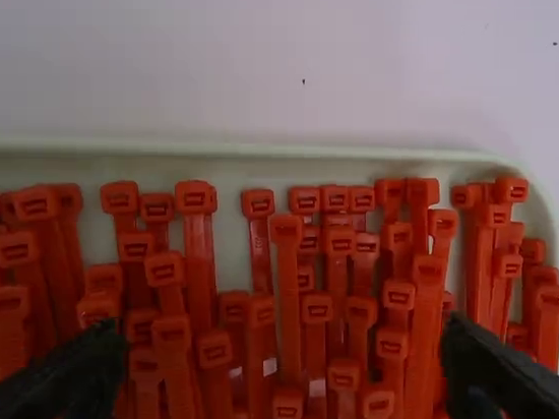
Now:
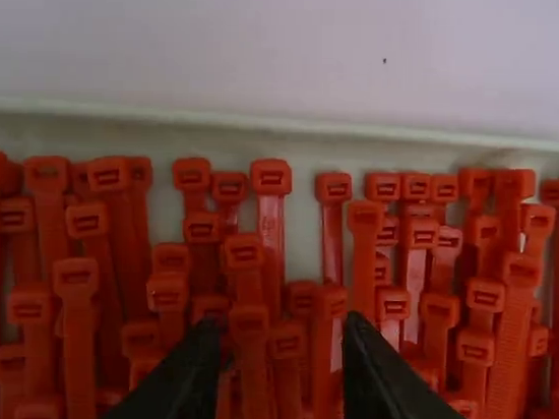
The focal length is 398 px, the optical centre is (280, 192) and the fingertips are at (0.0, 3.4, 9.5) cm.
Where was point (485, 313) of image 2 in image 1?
[401, 311]
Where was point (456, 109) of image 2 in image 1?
[373, 124]
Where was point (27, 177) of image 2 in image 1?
out of view
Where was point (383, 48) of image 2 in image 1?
[303, 69]
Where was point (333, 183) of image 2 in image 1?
[257, 199]
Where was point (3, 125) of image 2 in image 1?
out of view
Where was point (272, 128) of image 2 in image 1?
[193, 152]
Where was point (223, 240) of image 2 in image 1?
[144, 260]
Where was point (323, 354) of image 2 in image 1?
[255, 359]
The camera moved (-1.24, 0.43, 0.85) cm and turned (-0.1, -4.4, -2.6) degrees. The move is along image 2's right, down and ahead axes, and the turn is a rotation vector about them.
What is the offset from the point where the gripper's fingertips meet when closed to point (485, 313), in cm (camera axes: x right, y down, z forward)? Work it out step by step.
Match in image 1: (401, 311)
Lens distortion: small
With the camera's turn undone = (401, 311) rotated by (0.1, 4.4, 2.6) degrees = (429, 320)
Disparity in x = 429 - 485 = -56 px
Pixels from centre = 429 - 280 = 149 px
Depth = (focal length * move right - pixels from centre * move ahead) / disparity = (398 * (-1.24) - 149 * 0.85) / (-56) = (-493.52 - 126.65) / (-56) = -620.17 / (-56) = 11.1 cm
Right of the camera = (x - centre x) * depth / focal length = (485 - 280) * 11.1 / 398 = 5.7 cm
Down from the camera = (y - centre y) * depth / focal length = (313 - 192) * 11.1 / 398 = 3.4 cm
From the fingertips = (right, down, depth) - fingertips = (5.7, 3.4, 11.1) - (0.0, 3.4, 9.5) = (5.7, 0.0, 1.6) cm
Is that point where the fingertips would close? no
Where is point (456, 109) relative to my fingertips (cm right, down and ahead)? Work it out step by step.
Match in image 1: (373, 124)
Lens distortion: small
With the camera's turn undone = (373, 124) rotated by (0.1, 4.4, 2.6) degrees = (409, 127)
Disparity in x = 409 - 456 = -47 px
Pixels from centre = 409 - 280 = 129 px
Depth = (focal length * move right - pixels from centre * move ahead) / disparity = (398 * (-1.24) - 129 * 0.85) / (-47) = (-493.52 - 109.65) / (-47) = -603.17 / (-47) = 12.8 cm
Right of the camera = (x - centre x) * depth / focal length = (456 - 280) * 12.8 / 398 = 5.7 cm
Down from the camera = (y - centre y) * depth / focal length = (109 - 192) * 12.8 / 398 = -2.7 cm
From the fingertips = (right, down, depth) - fingertips = (5.7, -2.7, 12.8) - (0.0, 3.4, 9.5) = (5.7, -6.1, 3.3) cm
Is that point where the fingertips would close? no
